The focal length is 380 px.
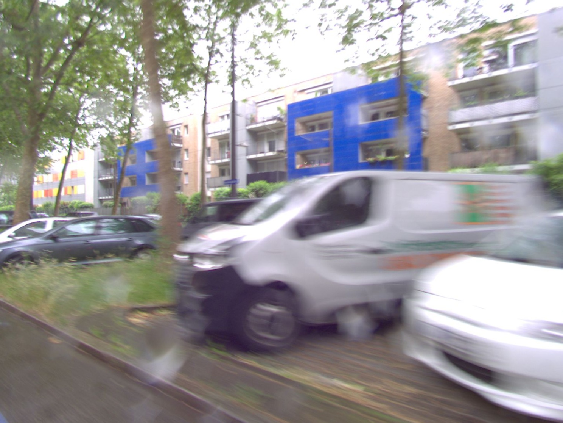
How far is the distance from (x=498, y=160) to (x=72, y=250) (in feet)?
74.3

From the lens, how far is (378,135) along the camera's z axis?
27.0m

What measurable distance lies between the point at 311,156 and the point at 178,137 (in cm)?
2167

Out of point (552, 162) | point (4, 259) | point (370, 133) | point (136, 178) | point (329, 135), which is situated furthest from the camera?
point (136, 178)

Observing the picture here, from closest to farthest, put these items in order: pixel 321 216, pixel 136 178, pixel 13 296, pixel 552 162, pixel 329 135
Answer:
pixel 321 216 → pixel 13 296 → pixel 552 162 → pixel 329 135 → pixel 136 178

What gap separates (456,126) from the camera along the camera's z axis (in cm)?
2390

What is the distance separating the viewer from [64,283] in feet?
24.7

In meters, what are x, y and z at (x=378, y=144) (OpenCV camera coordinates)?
(6.91, -4.61, 27.09)

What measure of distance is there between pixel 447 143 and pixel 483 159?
330 centimetres

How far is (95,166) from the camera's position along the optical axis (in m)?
56.1

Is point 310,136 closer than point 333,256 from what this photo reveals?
No

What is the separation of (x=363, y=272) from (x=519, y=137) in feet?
78.6

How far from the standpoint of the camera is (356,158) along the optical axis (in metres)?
28.2

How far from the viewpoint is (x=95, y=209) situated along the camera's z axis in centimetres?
5580

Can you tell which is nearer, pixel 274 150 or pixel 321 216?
pixel 321 216

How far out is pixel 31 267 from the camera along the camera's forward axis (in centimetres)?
822

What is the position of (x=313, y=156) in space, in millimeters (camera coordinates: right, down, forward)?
(2585, -4361, 30727)

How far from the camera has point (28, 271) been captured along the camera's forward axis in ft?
26.9

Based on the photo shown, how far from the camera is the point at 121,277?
25.0 feet

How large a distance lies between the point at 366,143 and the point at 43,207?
232 feet

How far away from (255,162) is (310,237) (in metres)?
31.6

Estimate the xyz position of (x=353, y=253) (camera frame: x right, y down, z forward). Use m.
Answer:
(0.75, 0.43, 4.01)

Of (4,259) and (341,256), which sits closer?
(341,256)
